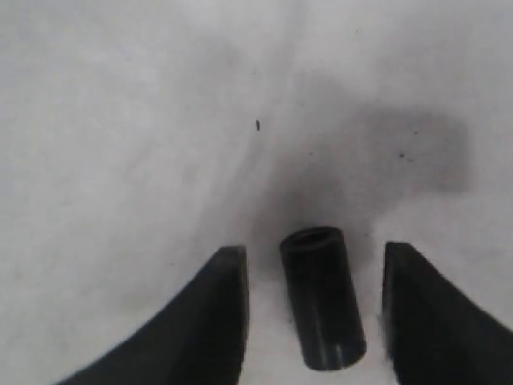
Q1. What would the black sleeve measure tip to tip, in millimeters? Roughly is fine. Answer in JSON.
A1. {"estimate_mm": 37}

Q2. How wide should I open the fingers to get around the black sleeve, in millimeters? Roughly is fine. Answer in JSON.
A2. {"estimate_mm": 17}

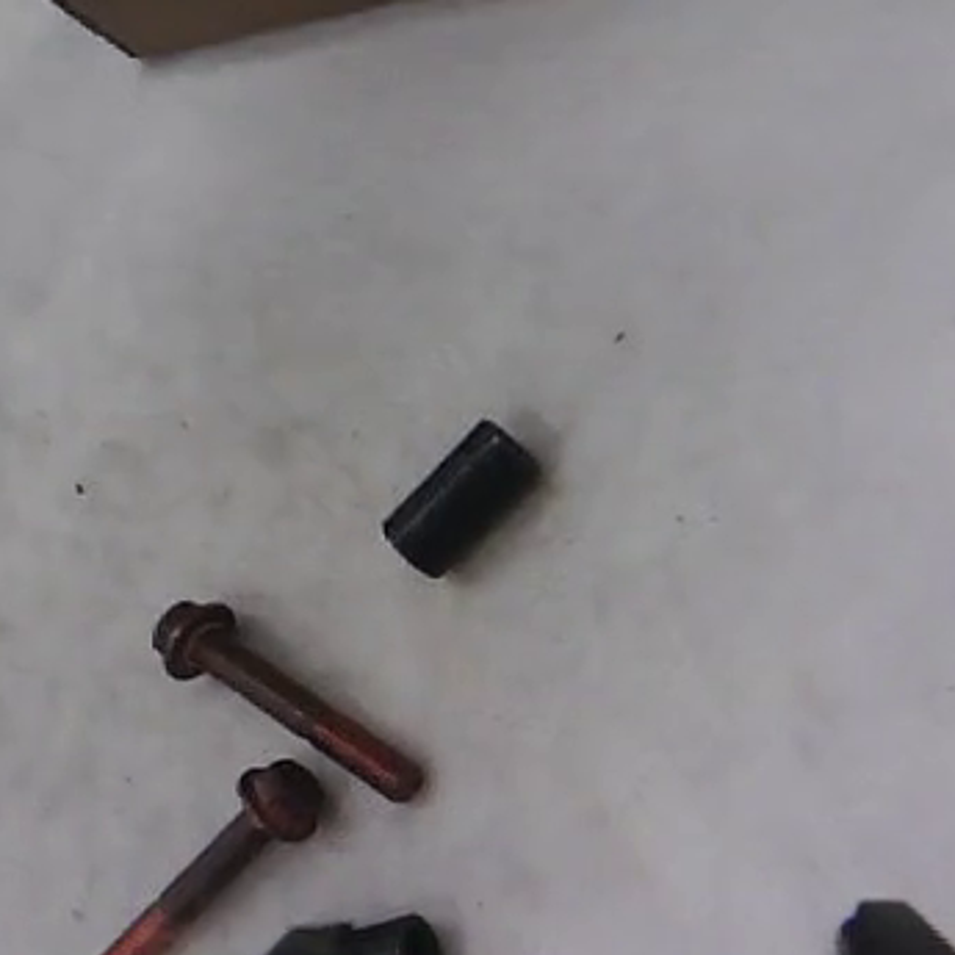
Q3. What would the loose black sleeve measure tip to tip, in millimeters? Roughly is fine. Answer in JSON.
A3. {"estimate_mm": 35}

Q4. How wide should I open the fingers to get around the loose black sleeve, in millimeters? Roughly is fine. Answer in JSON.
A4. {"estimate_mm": 18}

